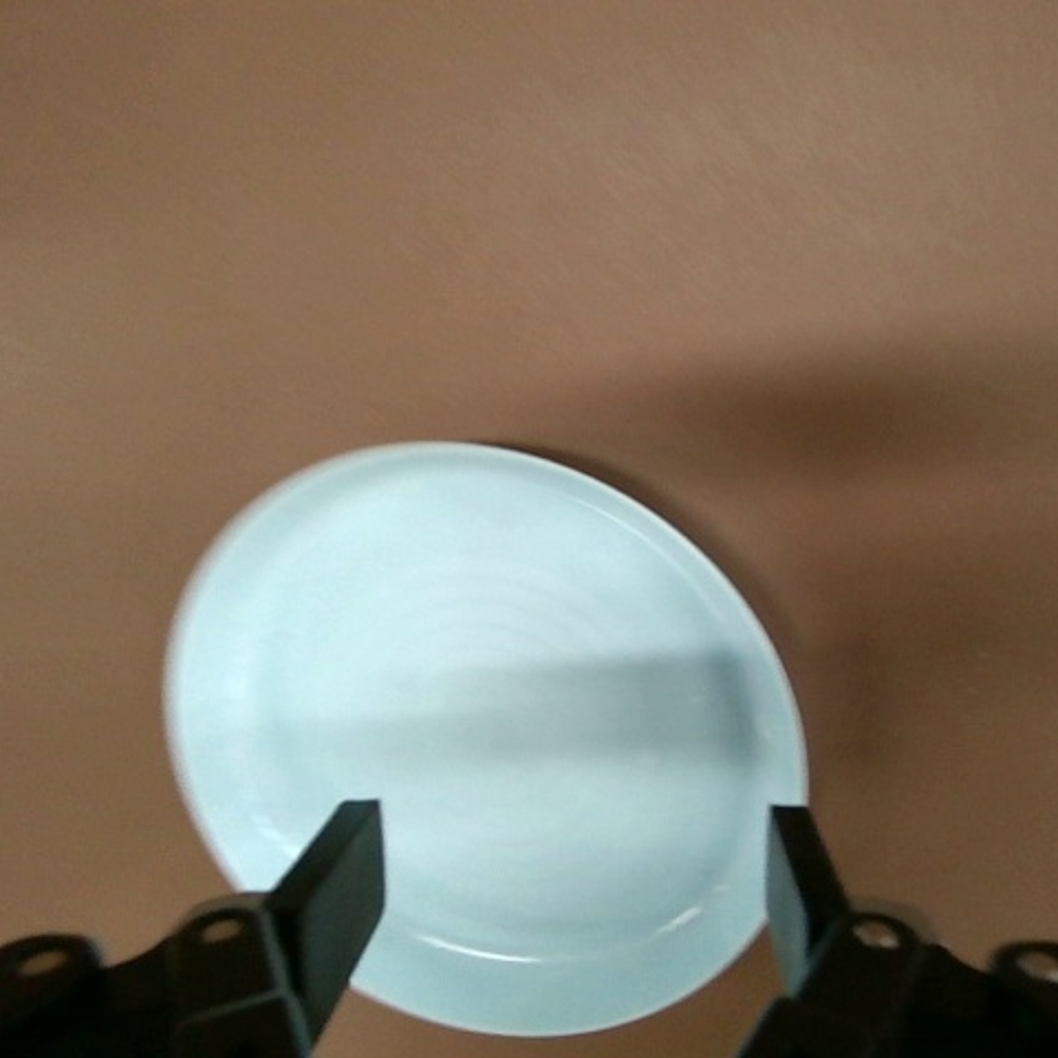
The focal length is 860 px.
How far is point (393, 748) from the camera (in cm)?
26.3
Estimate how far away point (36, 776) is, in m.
0.293
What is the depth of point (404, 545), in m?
0.245
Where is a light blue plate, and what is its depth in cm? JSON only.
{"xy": [459, 633], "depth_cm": 24.9}
